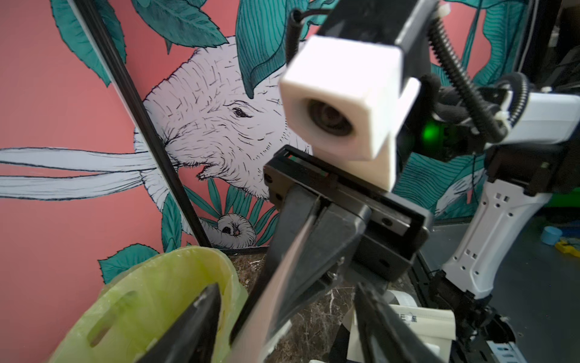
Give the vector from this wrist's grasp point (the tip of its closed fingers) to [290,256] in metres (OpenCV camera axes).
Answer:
(0.003, -0.013, 0.007)

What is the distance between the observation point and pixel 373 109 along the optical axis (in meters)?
0.055

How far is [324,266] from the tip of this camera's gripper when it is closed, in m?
0.022

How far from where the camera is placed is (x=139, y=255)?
60.2cm

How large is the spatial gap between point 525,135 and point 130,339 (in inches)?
26.44

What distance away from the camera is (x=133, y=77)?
0.608m

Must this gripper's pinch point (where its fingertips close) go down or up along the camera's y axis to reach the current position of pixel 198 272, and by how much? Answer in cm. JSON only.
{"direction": "down", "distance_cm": 13.9}

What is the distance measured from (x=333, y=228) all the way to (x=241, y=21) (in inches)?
22.06

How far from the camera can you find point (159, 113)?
2.128 ft

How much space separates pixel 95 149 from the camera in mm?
528

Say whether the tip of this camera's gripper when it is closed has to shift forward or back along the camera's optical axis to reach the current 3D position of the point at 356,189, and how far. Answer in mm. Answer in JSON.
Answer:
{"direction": "forward", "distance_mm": 28}

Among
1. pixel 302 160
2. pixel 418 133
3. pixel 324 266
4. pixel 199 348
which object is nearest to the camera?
pixel 199 348

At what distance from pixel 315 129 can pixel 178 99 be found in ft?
2.188

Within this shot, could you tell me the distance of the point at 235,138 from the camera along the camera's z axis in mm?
648

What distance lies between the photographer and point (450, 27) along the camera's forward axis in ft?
1.515

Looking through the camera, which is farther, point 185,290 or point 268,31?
point 268,31

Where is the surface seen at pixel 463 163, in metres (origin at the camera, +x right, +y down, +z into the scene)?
(0.530, -0.036, 0.604)

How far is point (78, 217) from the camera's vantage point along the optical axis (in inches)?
18.67

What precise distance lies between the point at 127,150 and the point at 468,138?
2.507 feet

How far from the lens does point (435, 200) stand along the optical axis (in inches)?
26.43

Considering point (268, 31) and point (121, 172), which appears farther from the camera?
point (121, 172)

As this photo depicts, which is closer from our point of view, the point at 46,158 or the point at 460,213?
the point at 46,158

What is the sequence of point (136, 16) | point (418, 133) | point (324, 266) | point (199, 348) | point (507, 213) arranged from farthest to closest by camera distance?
1. point (136, 16)
2. point (507, 213)
3. point (418, 133)
4. point (324, 266)
5. point (199, 348)

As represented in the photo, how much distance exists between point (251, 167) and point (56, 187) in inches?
18.14

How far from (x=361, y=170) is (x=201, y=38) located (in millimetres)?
592

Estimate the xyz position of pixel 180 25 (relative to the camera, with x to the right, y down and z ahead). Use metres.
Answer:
(-0.269, -0.363, 0.524)

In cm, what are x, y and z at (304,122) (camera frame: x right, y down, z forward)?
(0.7, -1.9, 7.5)
